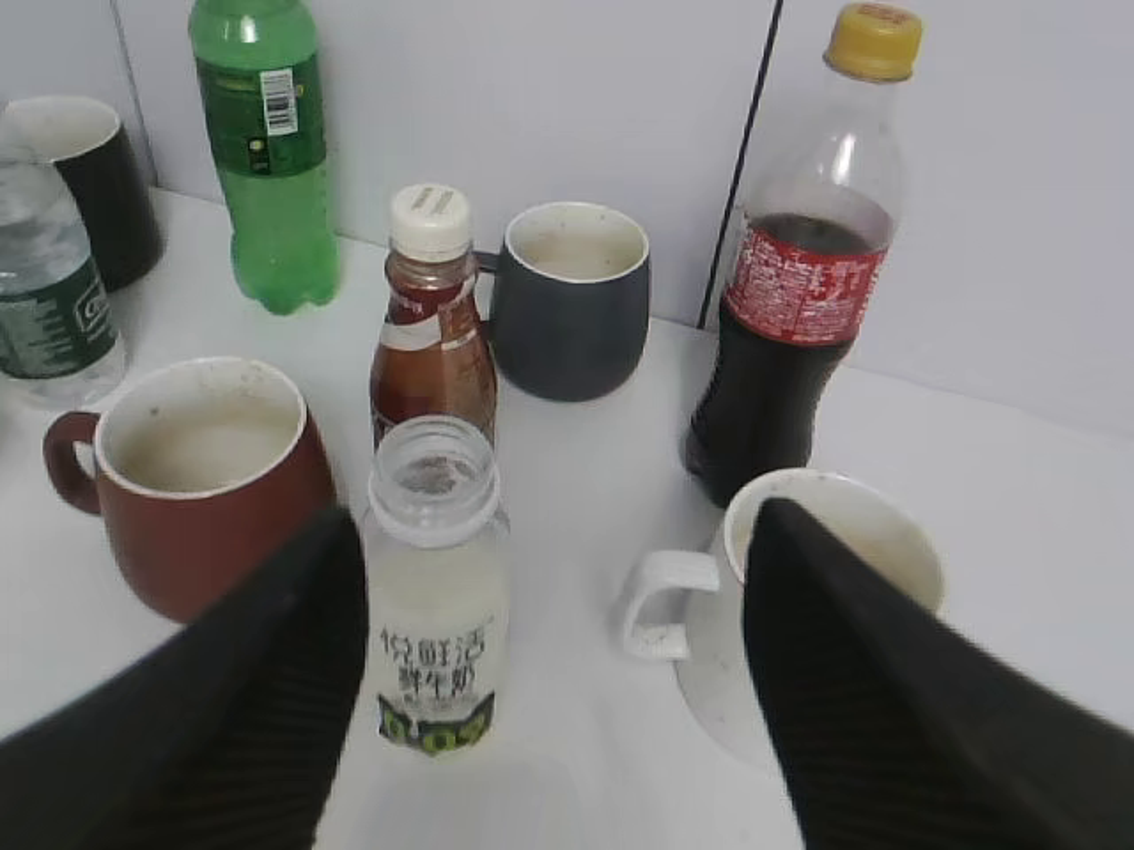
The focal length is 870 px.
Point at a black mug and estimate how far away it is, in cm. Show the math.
Pixel: (569, 323)
Opposite edges: (564, 202), (564, 401)
Apparent span = 401 - 202 = 199 px
Actual span ≈ 10.8 cm
Depth = focal length × actual span / apparent span = 870 × 10.8 / 199 = 47.2 cm
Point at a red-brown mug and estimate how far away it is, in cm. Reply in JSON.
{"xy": [209, 461], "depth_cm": 38.2}
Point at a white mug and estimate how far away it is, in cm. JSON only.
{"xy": [706, 645], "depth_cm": 32.8}
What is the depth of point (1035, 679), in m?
0.373
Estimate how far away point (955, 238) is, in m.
0.451
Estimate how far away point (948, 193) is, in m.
0.438
